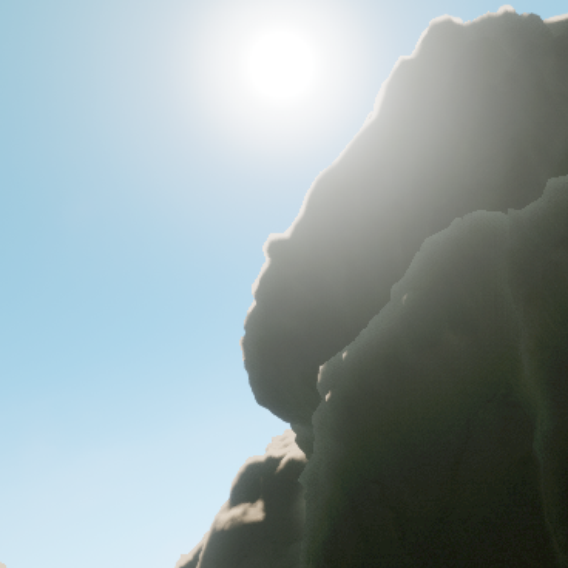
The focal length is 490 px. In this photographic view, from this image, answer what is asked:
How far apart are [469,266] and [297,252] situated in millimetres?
27948

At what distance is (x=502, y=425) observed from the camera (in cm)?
1503

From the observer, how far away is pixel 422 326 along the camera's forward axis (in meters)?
15.0

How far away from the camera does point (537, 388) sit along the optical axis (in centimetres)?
1260

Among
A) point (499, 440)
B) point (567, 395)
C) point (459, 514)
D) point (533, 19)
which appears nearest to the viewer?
point (567, 395)

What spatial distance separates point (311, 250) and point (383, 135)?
1052 cm

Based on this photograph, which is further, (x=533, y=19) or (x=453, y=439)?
(x=533, y=19)

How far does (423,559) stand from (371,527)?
186 cm

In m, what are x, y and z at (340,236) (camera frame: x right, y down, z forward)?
(4.47, -3.35, 38.43)

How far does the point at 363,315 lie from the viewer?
3837 centimetres

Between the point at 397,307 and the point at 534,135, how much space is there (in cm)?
2476

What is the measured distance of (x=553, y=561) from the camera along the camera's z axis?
12511 millimetres

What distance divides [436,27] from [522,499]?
36.0 m

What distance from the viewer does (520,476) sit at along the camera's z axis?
1372cm

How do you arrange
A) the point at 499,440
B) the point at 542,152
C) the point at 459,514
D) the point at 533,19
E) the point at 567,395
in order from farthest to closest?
the point at 533,19, the point at 542,152, the point at 499,440, the point at 459,514, the point at 567,395

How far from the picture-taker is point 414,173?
111 feet

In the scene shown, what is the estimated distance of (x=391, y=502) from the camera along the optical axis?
47.4 feet

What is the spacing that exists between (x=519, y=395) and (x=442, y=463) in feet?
10.9

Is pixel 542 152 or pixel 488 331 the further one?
pixel 542 152

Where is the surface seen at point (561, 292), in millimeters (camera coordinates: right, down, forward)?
(7607, 251, 12951)

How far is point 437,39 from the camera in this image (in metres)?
38.9

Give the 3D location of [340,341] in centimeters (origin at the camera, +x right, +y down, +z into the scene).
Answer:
(468, 483, 3943)
